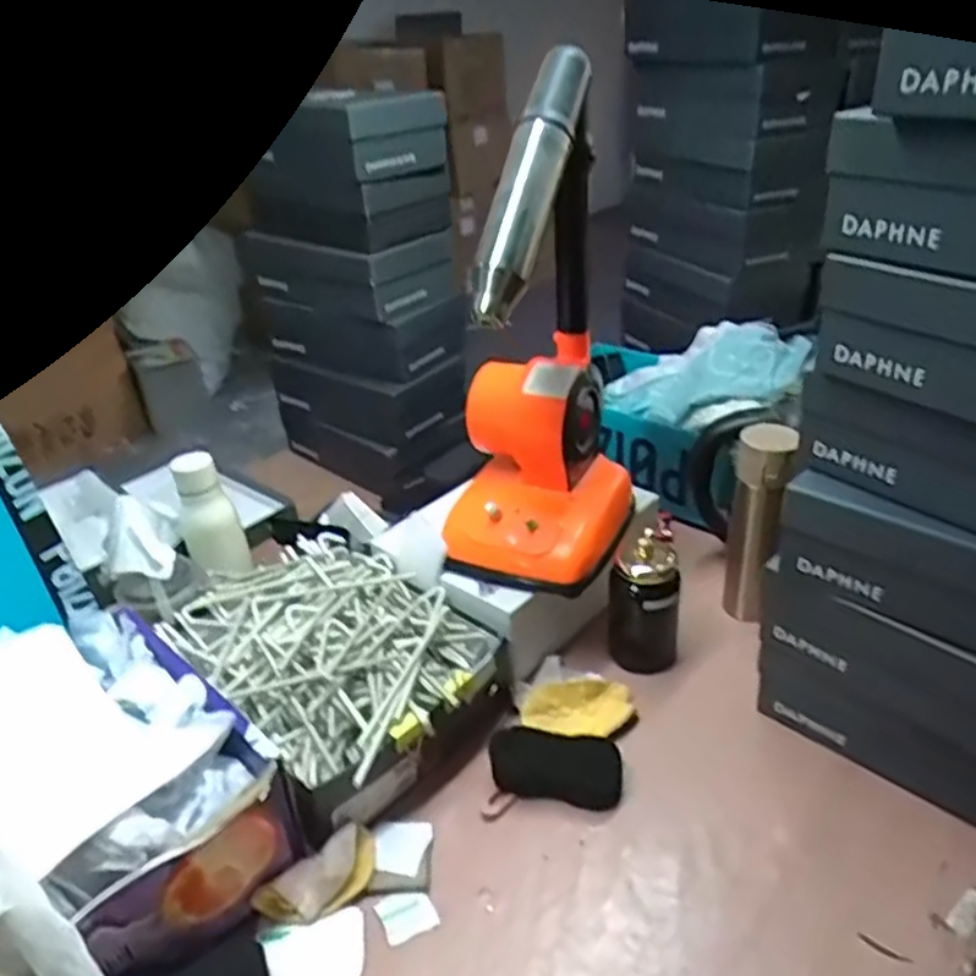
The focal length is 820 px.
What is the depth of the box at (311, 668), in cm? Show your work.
Endpoints: (213, 580), (382, 814)
Real size ≈ 31.6 cm
Size in pixels = √((382 − 213)² + (814 − 580)²) = 289 px
Distance from the camera = focal length × real size ÷ size in pixels = 820 × 31.6 ÷ 289 = 89.7 cm
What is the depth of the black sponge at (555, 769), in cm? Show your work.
Endpoints: (488, 757), (623, 777)
Real size ≈ 13.5 cm
Size in pixels = √((623 − 488)² + (777 − 757)²) = 136 px
Distance from the camera = focal length × real size ÷ size in pixels = 820 × 13.5 ÷ 136 = 81.4 cm
